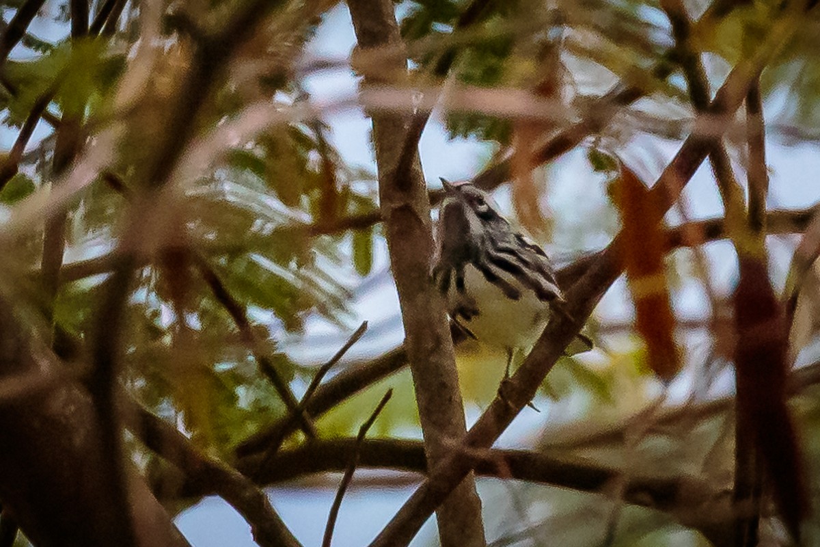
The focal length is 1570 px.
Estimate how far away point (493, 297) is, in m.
0.717
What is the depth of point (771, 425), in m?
0.374
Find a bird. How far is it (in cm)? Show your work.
Location: (493, 275)
Opposite edges: (441, 179), (567, 354)
Size in pixels = √((567 - 441)² + (354 - 179)²) = 216 px
Actual size ≈ 10.0 cm
Distance from the camera = focal length · actual size / size in pixels = 1570 · 10.0 / 216 = 72.7 cm
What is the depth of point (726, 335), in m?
0.384
